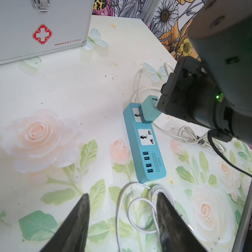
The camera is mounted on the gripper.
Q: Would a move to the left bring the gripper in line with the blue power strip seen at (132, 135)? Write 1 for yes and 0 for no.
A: 0
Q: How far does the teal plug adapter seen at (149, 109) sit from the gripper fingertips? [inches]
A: About 8.5 in from the teal plug adapter seen at (149, 109).
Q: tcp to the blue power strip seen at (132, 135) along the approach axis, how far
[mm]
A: The blue power strip seen at (132, 135) is 196 mm ahead.
